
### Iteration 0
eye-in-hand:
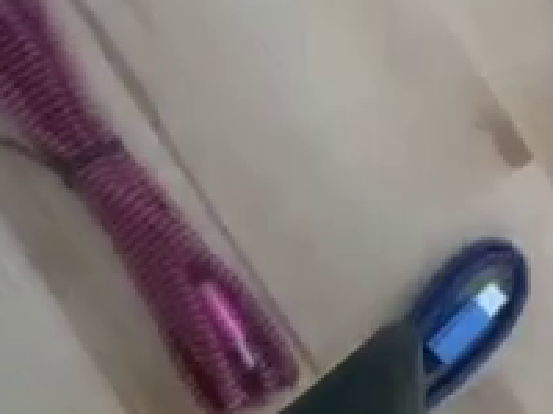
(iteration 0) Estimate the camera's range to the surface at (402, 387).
Approx. 8.6 cm.
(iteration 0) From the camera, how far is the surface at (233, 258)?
Approx. 24.6 cm.

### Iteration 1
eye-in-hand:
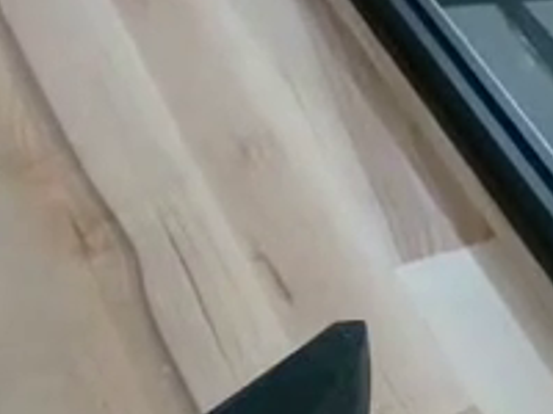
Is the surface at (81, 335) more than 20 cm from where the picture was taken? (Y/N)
Y.
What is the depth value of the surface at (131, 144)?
Approx. 30.9 cm.

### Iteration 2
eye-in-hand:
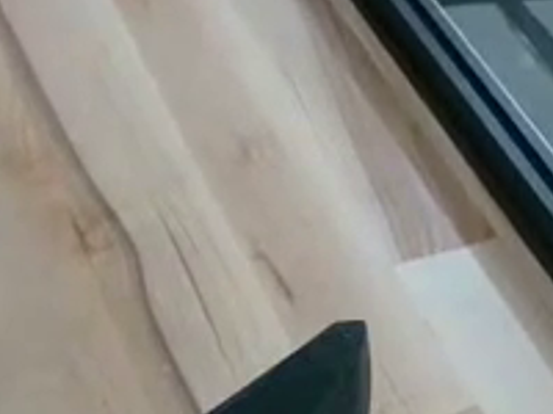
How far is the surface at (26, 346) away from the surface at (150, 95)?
Approx. 10.6 cm.
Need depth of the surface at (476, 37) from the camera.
Approx. 187.5 cm.
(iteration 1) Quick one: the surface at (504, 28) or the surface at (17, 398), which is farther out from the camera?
The surface at (504, 28).
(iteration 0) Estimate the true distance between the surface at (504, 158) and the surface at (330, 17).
Approx. 6.4 cm.
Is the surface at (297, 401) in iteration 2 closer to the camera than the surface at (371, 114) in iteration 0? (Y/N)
Y.
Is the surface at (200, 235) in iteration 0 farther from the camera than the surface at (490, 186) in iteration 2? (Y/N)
N.
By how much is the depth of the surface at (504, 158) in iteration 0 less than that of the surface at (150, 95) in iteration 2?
7.1 cm.
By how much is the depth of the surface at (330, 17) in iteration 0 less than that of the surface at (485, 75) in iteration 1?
8.2 cm.
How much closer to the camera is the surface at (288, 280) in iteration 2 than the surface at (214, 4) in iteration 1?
8.4 cm.
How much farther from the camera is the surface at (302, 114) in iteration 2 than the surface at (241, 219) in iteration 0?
8.6 cm.
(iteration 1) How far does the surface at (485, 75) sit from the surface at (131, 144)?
Approx. 13.3 cm.
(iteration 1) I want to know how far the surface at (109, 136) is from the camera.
Approx. 31.0 cm.
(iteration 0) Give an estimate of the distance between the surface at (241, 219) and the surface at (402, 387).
Approx. 16.3 cm.
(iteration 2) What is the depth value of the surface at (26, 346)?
Approx. 25.5 cm.
